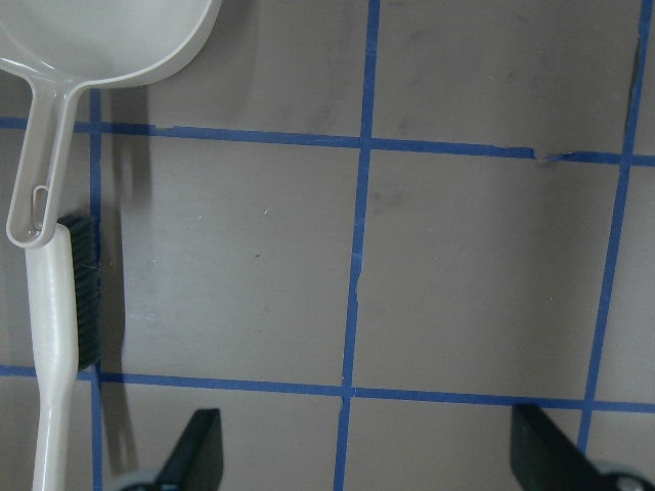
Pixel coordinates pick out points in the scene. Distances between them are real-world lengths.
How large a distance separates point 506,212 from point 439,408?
20.1cm

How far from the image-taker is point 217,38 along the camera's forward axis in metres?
0.41

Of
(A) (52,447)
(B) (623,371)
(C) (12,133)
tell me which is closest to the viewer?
(A) (52,447)

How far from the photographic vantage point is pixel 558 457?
0.12 metres

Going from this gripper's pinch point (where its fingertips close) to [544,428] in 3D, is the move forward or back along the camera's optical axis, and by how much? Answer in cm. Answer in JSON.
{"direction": "back", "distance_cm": 3.2}

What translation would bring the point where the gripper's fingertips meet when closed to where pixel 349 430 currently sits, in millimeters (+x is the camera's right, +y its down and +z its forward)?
(5, 126, 307)

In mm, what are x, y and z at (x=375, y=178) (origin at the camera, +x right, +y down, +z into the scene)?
(38, -58, 432)

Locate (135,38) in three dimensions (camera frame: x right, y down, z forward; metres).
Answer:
(-0.173, -0.179, 0.412)

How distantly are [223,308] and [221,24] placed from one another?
257 mm

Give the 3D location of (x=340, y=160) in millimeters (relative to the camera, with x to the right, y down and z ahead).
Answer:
(6, -75, 429)

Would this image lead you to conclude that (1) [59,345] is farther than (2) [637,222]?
No

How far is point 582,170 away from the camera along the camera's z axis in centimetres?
43.0

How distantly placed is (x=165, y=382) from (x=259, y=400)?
0.305 feet

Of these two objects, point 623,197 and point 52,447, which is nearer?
point 52,447

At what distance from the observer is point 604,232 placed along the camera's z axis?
0.44 m

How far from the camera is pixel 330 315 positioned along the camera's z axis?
0.45m

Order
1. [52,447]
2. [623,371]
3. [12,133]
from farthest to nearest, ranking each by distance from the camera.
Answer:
1. [623,371]
2. [12,133]
3. [52,447]

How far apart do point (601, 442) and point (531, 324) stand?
0.475 feet

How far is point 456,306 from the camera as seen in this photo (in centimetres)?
44.9

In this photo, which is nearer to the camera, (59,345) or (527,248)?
(59,345)

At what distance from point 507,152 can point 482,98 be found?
5.3cm

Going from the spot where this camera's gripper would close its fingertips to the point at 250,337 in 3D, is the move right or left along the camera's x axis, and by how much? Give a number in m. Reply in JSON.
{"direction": "left", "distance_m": 0.091}

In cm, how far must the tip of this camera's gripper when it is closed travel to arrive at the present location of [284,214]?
29.5

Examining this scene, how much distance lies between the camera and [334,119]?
424mm

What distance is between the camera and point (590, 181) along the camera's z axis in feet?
1.42

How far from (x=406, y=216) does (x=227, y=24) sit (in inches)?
9.15

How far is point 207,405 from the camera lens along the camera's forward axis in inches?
18.24
